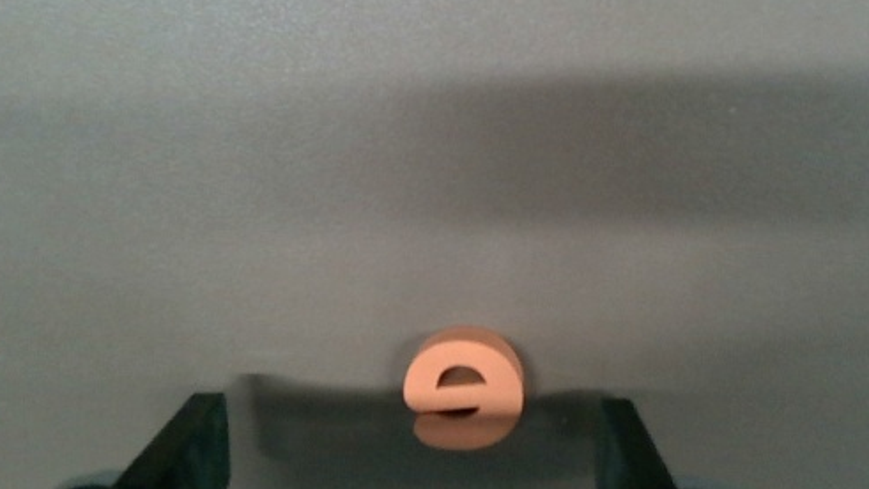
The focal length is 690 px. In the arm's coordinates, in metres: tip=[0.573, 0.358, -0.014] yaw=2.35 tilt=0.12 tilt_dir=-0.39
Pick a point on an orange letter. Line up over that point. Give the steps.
Orange letter: at (464, 387)
Spot straight below the gripper: (417, 418)
Offset right in the image ~ 0.012 m
Offset up in the image ~ 0.016 m
Image right, in the arm's axes = (cos(yaw), sin(yaw)) = (cos(2.35), sin(2.35)) = (-0.703, 0.711)
Image up, in the arm's axes = (-sin(yaw), cos(yaw)) = (-0.711, -0.703)
Move = offset right * image right + offset up * image up = 0.012 * (-0.703, 0.711) + 0.016 * (-0.711, -0.703) = (-0.020, -0.003) m
New position = tip + move = (0.573, 0.358) + (-0.020, -0.003) = (0.553, 0.355) m
Length of the move = sqrt((-0.020)**2 + (-0.003)**2) = 0.02022 m
Lined up before moving (within 0.02 m)? 0.02022 >= 0.02, so no
